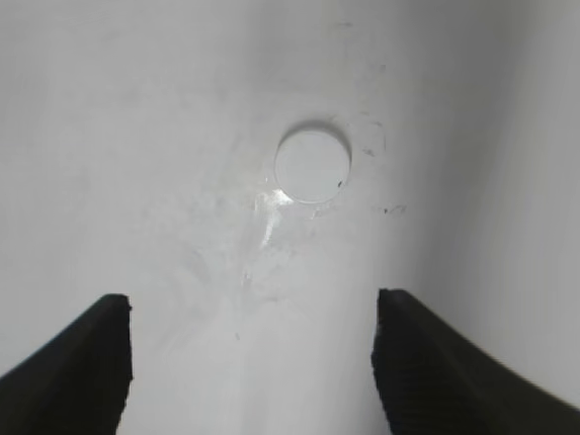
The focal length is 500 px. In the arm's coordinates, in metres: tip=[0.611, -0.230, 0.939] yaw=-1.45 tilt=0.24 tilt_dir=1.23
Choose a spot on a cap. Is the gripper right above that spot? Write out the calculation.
Cap: at (313, 167)
Going straight down, the gripper lands at: (308, 187)
Error right in the picture ≈ 0.001 m
Error up in the picture ≈ 0.011 m
Picture right, in the arm's axes = (cos(yaw), sin(yaw)) = (cos(-1.45), sin(-1.45)) = (0.121, -0.993)
Picture up, in the arm's axes = (-sin(yaw), cos(yaw)) = (0.993, 0.121)
Move = error right × picture right + error up × picture up = 0.001 × (0.121, -0.993) + 0.011 × (0.993, 0.121) = (0.011, 0.000) m
Target = tip + move = (0.611, -0.230) + (0.011, 0.000) = (0.622, -0.230) m
Distance to move = √(0.011² + 0.000²) = 0.011 m
Lined up (within 0.02 m)? 0.011 < 0.02, so yes
